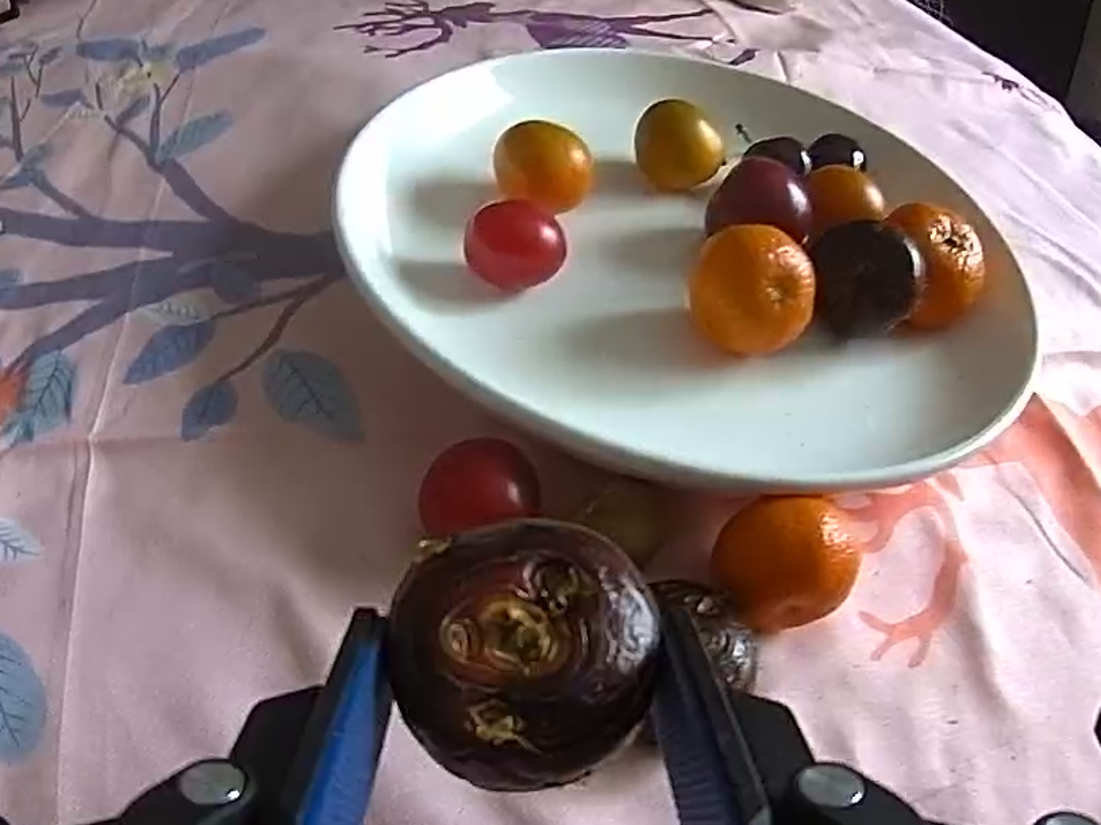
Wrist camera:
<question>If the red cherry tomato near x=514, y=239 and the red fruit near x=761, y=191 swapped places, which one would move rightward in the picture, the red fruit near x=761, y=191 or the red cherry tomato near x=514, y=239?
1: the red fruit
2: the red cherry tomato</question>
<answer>2</answer>
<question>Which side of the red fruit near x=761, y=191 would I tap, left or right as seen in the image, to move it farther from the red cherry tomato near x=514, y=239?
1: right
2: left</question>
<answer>2</answer>
